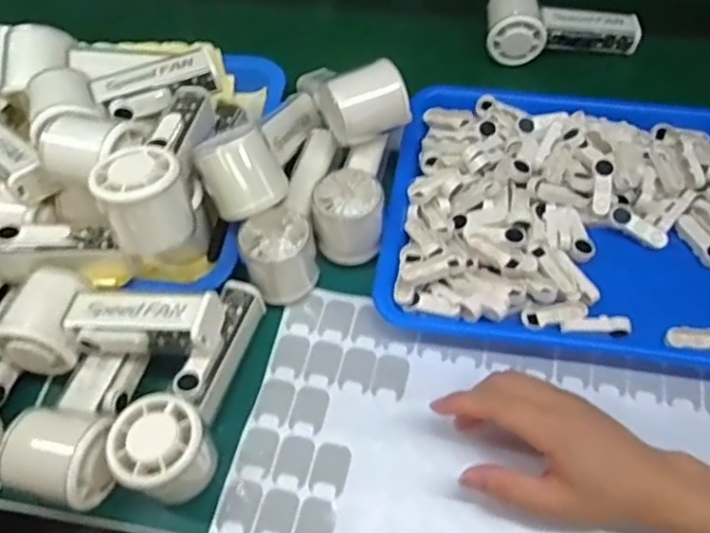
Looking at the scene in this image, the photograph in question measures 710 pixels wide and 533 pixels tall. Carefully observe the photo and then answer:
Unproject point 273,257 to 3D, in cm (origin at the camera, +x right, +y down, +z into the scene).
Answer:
(-6.0, -0.7, 45.5)

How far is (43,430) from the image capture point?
1.357 ft

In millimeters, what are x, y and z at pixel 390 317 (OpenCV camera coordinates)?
(27, 39, 456)

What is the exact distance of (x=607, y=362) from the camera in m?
0.436

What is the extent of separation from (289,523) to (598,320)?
0.861 ft

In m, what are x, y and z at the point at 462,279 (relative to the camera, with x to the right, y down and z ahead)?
(0.084, 0.010, 0.461)

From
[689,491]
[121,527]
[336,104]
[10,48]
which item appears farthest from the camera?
[10,48]

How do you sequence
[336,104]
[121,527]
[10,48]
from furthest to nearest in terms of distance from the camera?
[10,48] > [336,104] > [121,527]

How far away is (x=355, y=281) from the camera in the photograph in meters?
0.498

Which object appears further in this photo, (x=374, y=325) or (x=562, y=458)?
(x=374, y=325)

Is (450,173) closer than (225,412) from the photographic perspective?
No

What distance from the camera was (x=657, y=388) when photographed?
1.408 feet

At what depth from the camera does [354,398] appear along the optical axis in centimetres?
44.8

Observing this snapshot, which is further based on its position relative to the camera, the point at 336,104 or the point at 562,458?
the point at 336,104

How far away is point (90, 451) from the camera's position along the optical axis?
0.404 metres

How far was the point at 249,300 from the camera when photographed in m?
0.458

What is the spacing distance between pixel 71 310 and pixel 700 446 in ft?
1.482

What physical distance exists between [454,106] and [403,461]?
316mm

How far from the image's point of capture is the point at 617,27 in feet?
1.922

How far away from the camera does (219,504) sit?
41.9cm

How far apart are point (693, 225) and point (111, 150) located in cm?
45.5

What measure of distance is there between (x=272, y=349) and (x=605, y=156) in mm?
327

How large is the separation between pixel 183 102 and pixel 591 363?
0.379 metres
